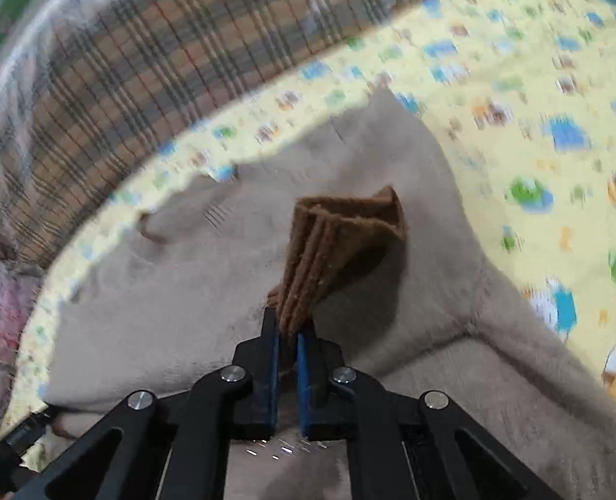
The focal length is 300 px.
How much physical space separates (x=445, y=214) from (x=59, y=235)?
0.64 m

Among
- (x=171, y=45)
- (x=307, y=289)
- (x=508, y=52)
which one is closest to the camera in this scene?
(x=307, y=289)

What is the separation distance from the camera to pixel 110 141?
0.36 m

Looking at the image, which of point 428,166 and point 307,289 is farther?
point 428,166

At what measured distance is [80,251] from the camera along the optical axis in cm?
39.3

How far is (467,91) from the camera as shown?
0.19 m

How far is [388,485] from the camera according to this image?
45 millimetres

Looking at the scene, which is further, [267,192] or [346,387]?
[267,192]

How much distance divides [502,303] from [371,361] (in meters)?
0.06

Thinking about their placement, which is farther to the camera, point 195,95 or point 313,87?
point 195,95

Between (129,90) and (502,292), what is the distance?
1.516ft

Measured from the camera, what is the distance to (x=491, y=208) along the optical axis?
144 mm

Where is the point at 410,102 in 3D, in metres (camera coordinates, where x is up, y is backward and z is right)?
(0.122, -0.219, 0.088)

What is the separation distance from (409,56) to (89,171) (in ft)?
1.60

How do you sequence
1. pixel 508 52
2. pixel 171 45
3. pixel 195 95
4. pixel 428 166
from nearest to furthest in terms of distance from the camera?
1. pixel 428 166
2. pixel 508 52
3. pixel 171 45
4. pixel 195 95

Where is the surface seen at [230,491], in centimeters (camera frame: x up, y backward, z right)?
(-14.4, -13.0, -4.2)

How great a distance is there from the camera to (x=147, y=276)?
0.27m

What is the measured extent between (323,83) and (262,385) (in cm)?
32.8

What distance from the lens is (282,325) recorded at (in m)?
0.11

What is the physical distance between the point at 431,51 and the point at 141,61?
0.36m

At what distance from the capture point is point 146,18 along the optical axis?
10.01 inches

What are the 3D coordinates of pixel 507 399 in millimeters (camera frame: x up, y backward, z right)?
(-58, -85, 77)

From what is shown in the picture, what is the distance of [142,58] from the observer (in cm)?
29.6
